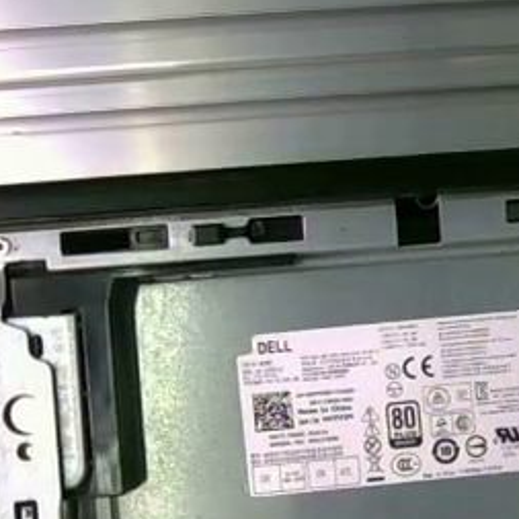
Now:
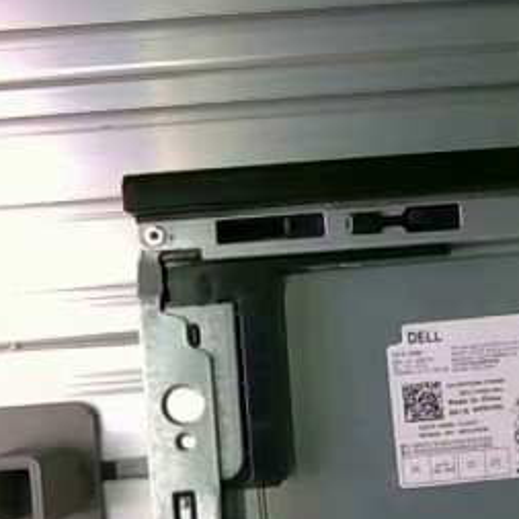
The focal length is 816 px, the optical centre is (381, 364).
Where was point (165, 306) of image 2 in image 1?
[7, 317]
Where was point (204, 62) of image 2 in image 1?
[112, 69]
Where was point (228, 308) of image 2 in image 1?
[71, 319]
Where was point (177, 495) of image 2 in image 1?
[19, 504]
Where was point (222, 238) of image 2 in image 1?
[67, 250]
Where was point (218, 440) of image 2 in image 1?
[60, 449]
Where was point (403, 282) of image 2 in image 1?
[253, 292]
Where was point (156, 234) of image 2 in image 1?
[1, 246]
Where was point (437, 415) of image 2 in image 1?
[287, 424]
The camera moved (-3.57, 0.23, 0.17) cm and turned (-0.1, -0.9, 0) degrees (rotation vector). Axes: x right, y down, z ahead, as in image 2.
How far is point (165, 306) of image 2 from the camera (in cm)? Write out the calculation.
In image 1: (7, 317)
Lens distortion: small
With the camera's turn undone = (7, 317) rotated by (0.1, 0.9, 0) degrees = (22, 316)
Shift in x = 22 - 165 = -143 px
Pixels from centre = 22 - 381 = -359 px
Depth = (focal length * move right - pixels from centre * move ahead) / shift = (816 * (-3.57) - (-359) * 0.17) / (-143) = (-2913.12 - (-61.03)) / (-143) = -2852.09 / (-143) = 19.9 cm
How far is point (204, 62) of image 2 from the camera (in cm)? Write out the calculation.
In image 1: (112, 69)
Lens distortion: small
With the camera's turn undone = (112, 69) rotated by (0.1, 0.9, 0) degrees = (126, 69)
Shift in x = 126 - 204 = -78 px
Pixels from centre = 126 - 381 = -255 px
Depth = (focal length * move right - pixels from centre * move ahead) / shift = (816 * (-3.57) - (-255) * 0.17) / (-78) = (-2913.12 - (-43.35)) / (-78) = -2869.77 / (-78) = 36.8 cm
